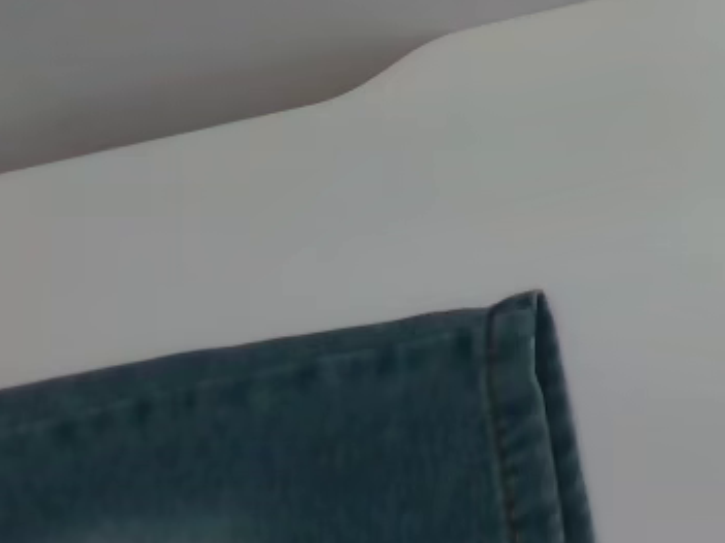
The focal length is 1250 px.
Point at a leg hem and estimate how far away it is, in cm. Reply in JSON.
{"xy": [523, 446], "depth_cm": 38.0}
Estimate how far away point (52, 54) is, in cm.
52.7
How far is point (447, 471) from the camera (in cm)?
38.4
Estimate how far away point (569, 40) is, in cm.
49.4
